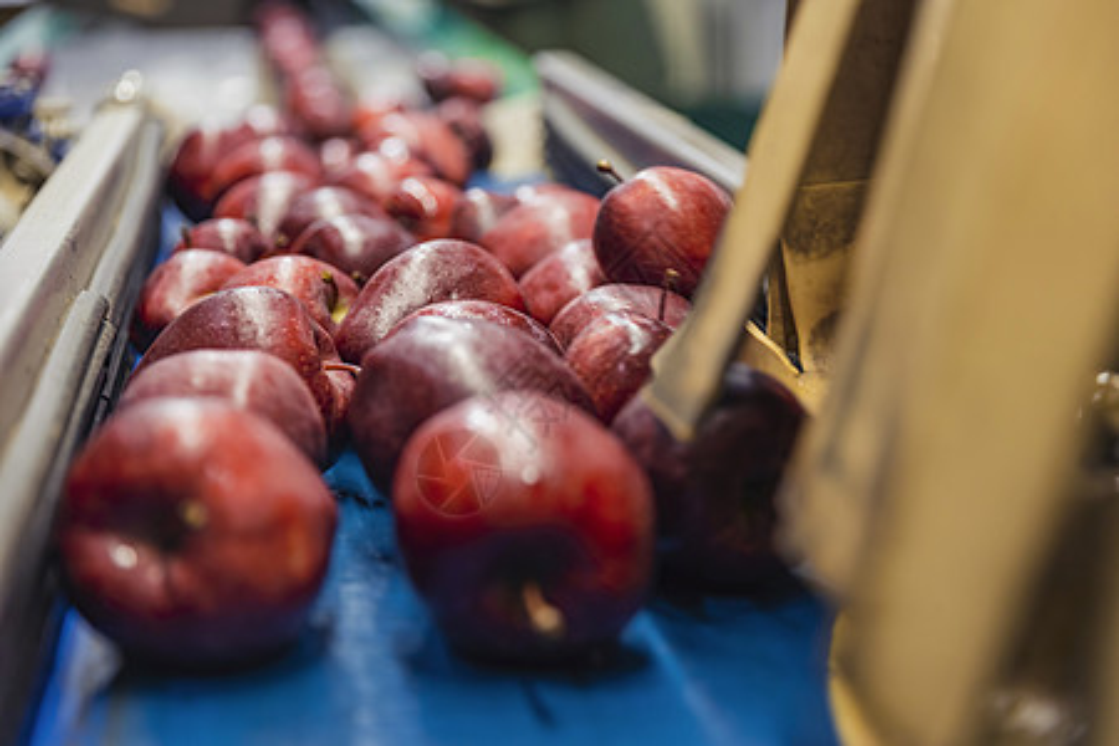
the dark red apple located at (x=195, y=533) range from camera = 18.5 in
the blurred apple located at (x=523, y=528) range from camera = 18.5 in
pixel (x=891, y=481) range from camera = 15.8 in
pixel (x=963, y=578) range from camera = 15.5 in
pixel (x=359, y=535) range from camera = 22.9 in
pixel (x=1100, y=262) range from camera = 15.6 in
